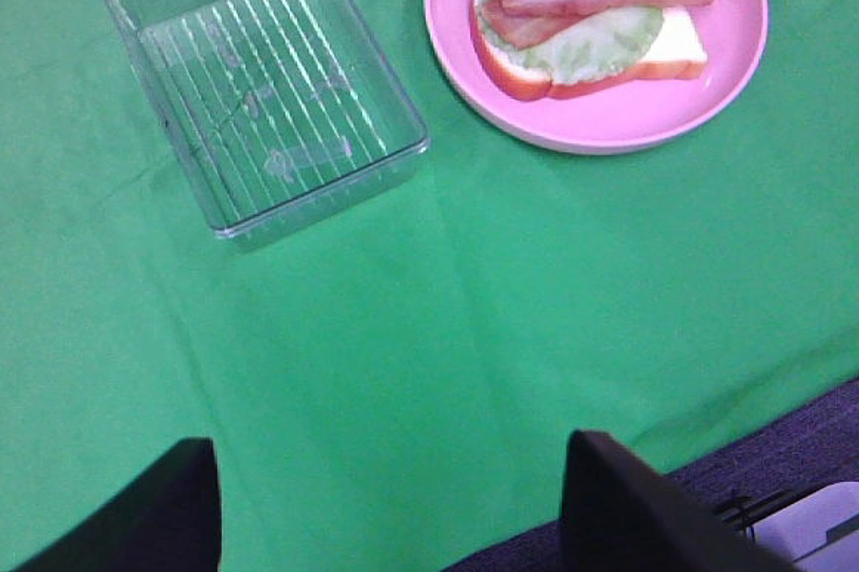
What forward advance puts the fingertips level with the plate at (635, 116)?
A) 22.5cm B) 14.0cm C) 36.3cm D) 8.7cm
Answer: C)
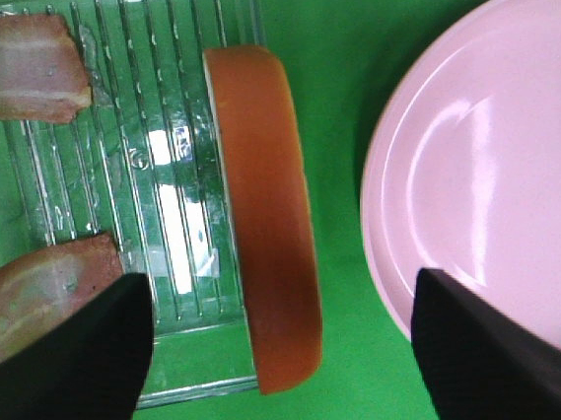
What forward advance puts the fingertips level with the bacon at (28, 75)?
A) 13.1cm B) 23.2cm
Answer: A)
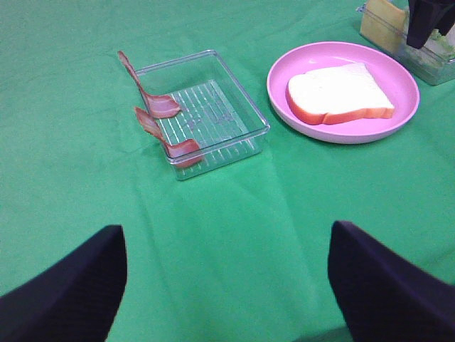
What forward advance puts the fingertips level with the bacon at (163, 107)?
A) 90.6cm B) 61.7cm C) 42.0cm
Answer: C)
